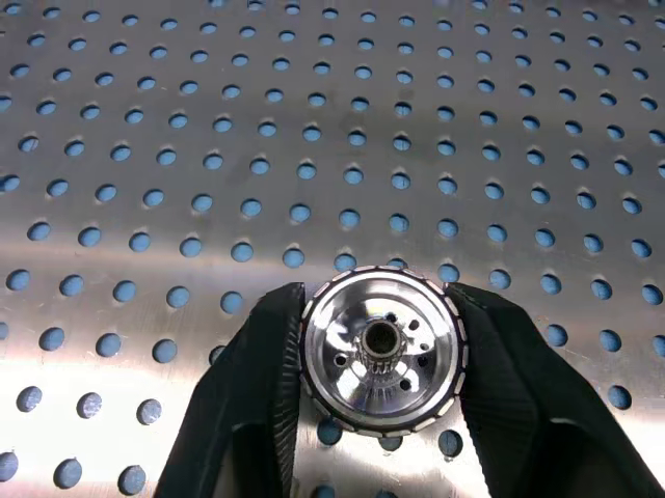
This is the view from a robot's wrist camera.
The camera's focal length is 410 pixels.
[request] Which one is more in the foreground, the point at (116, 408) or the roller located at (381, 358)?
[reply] roller located at (381, 358)
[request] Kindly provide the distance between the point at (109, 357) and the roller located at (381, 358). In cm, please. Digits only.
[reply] 8.7
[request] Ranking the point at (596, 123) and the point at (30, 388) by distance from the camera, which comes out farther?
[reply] point at (596, 123)
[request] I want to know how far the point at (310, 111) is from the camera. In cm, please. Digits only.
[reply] 17.0
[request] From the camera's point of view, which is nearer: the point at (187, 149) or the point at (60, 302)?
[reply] point at (60, 302)
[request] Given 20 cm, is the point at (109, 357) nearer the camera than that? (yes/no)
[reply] Yes
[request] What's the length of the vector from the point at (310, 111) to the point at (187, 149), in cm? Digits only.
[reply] 5.2
